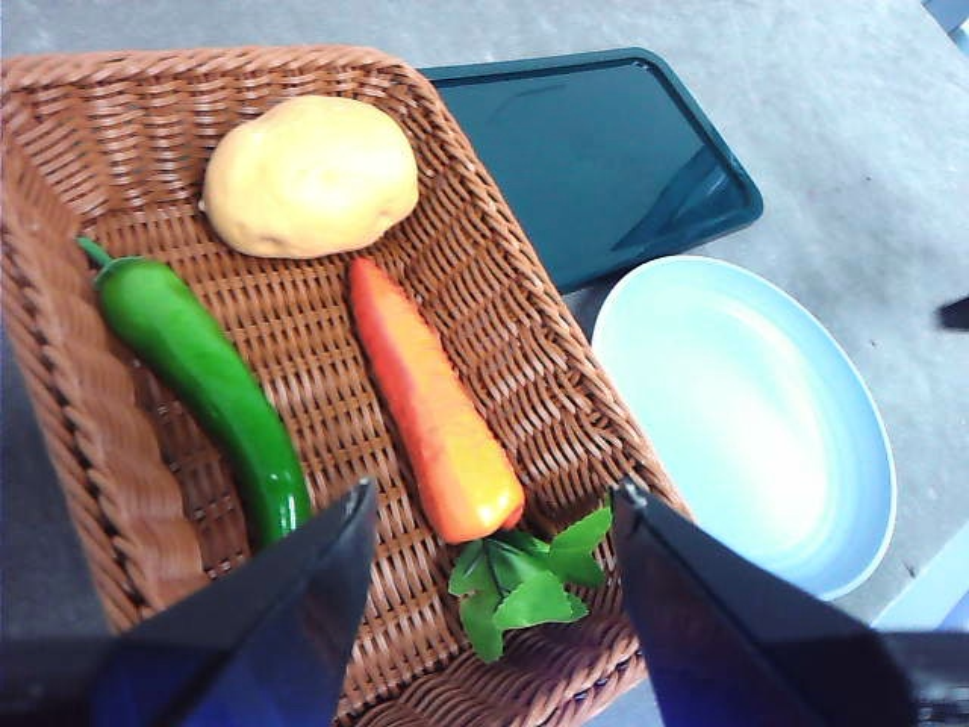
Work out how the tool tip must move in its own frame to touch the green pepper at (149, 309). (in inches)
5.0 in left, 0.1 in up, 5.0 in forward.
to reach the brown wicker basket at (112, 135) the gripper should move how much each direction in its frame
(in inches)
6.2 in left, 2.4 in up, 7.2 in forward.
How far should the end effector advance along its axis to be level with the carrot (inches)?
5.1 in.
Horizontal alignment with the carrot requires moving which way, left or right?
Left.
